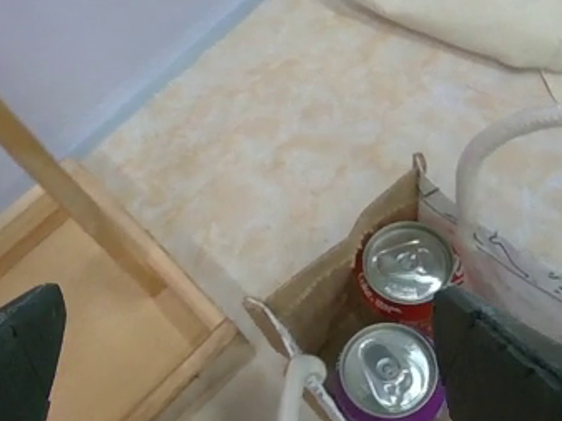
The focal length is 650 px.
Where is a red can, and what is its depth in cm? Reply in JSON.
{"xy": [408, 262], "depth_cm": 39.0}
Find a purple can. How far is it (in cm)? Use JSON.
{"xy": [386, 385], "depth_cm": 36.1}
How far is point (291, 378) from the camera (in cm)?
32.1
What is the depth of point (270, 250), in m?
0.546
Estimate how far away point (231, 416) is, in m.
0.489
